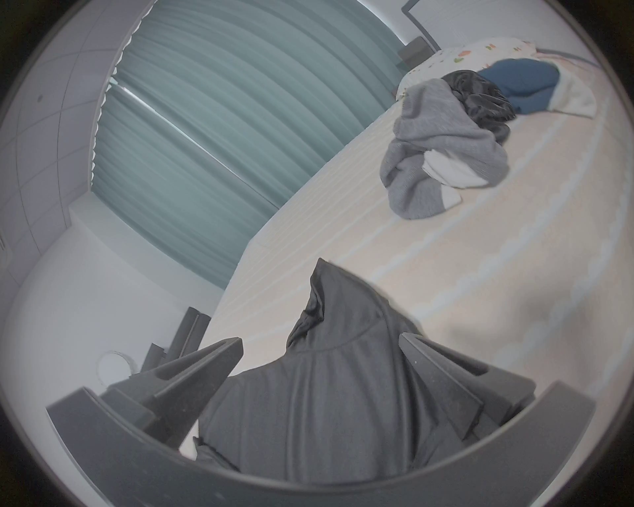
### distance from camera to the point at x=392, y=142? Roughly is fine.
About 29 cm

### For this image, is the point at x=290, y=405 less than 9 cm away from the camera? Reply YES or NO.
NO

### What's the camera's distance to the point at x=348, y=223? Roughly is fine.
About 37 cm

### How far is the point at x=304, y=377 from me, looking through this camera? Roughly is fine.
About 20 cm

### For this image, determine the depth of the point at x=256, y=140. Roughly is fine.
About 117 cm

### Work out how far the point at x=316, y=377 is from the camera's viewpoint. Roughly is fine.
About 19 cm

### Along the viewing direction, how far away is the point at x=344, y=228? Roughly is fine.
About 37 cm

